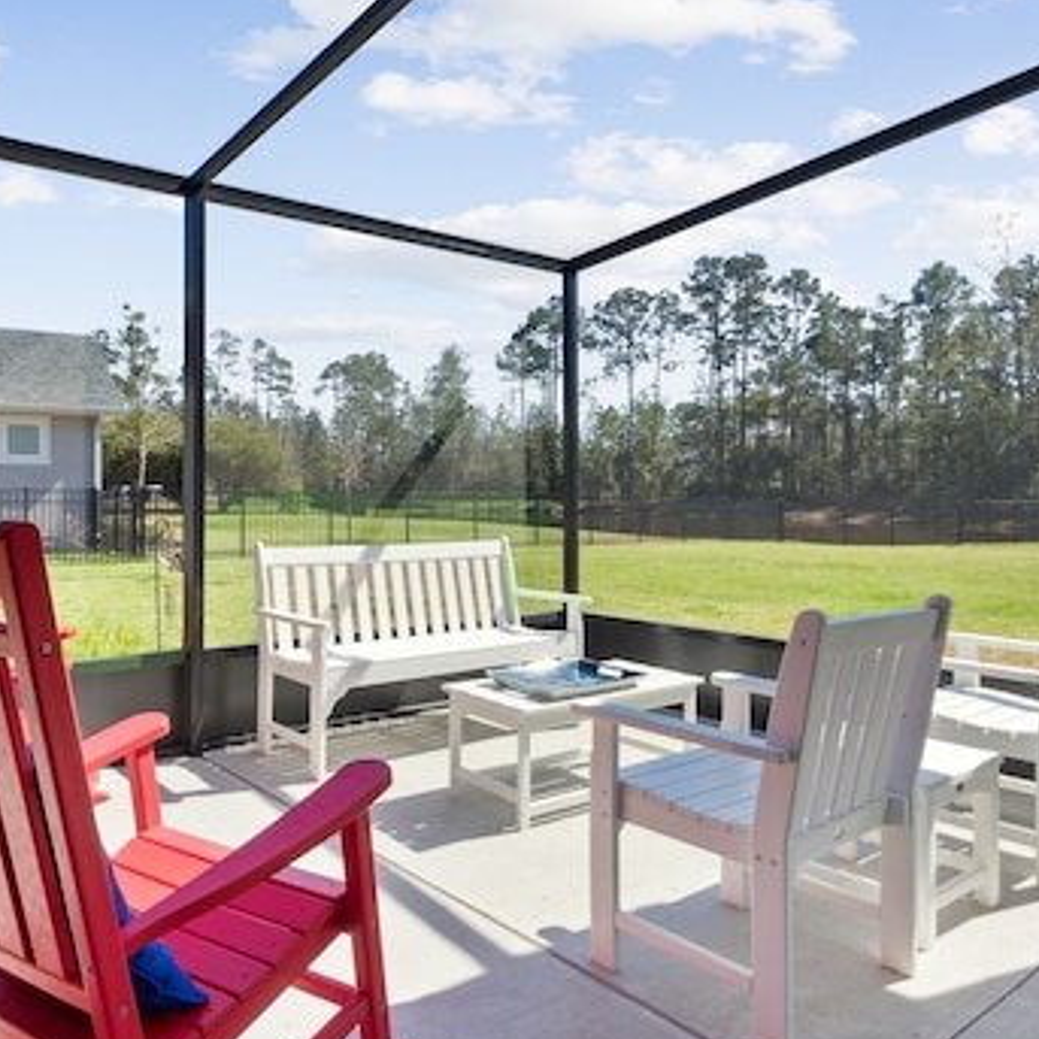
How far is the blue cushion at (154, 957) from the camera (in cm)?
136.6
